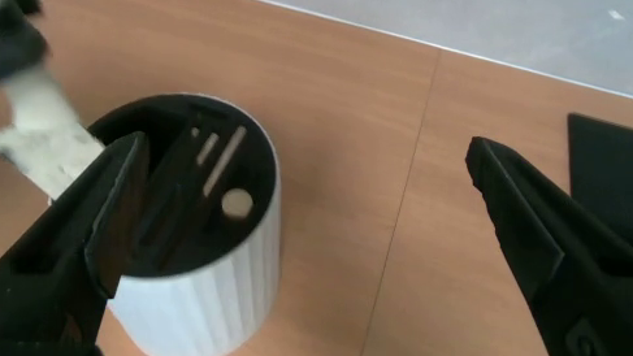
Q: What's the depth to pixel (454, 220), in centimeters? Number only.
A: 47.5
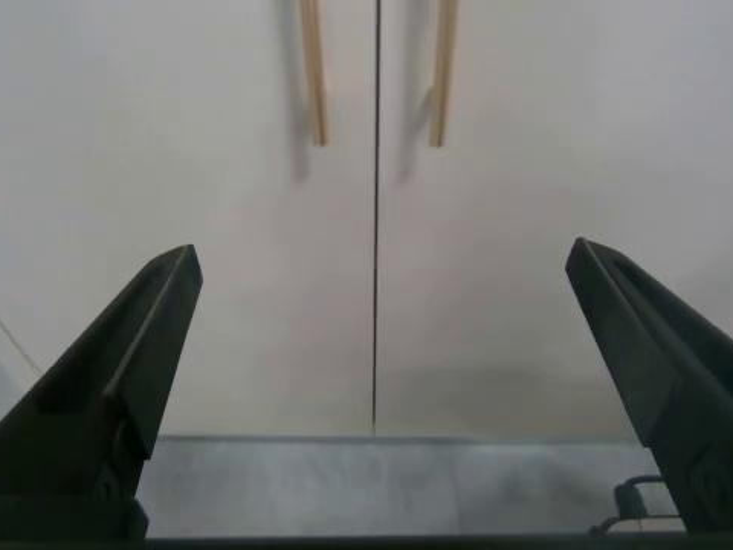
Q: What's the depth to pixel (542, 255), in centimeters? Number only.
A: 40.0
